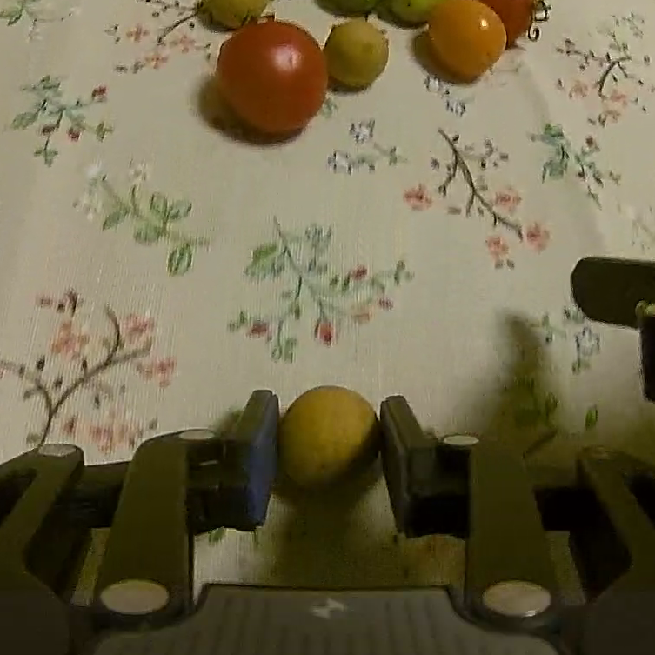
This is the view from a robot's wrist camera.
Compared with the red tomato at column 271, row 67, is the orange tomato at column 465, row 28 on the right or the left in the picture?

right

Estimate the width of the red tomato at column 271, row 67: is it above 8.4 cm? Write 1 for yes and 0 for no.

0

Down or up in the picture: which way must the small tan round fruit at column 330, row 424 go to end up at the red tomato at column 271, row 67?

up

Where the small tan round fruit at column 330, row 424 is the reference, is the orange tomato at column 465, row 28 right or left of it in the photo?

right

To reach the orange tomato at column 465, row 28, which vertical direction in the picture must the small tan round fruit at column 330, row 424 travel?

up

If a person carried the orange tomato at column 465, row 28 to the small tan round fruit at column 330, row 424, would they be moving it farther from the camera or closer to the camera?

closer

Which way does the red tomato at column 271, row 67 need to move relative to the camera to reach the small tan round fruit at column 330, row 424, farther or closer?

closer

